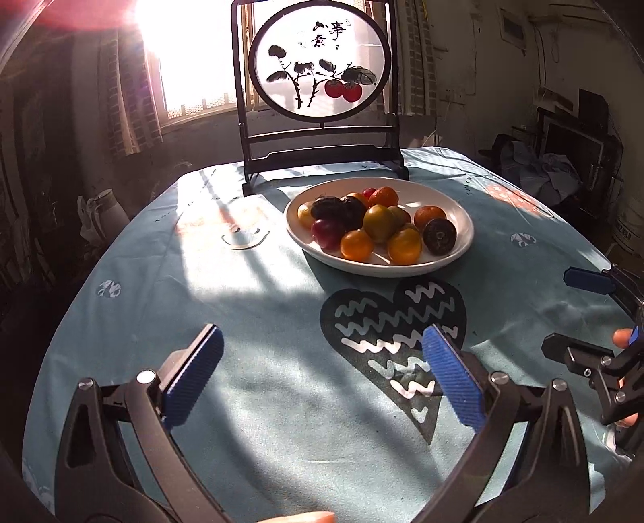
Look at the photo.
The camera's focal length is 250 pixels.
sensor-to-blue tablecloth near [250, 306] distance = 23.9 cm.
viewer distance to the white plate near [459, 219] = 31.3 cm.
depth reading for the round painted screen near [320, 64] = 41.2 cm.
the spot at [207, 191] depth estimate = 51.2 cm.
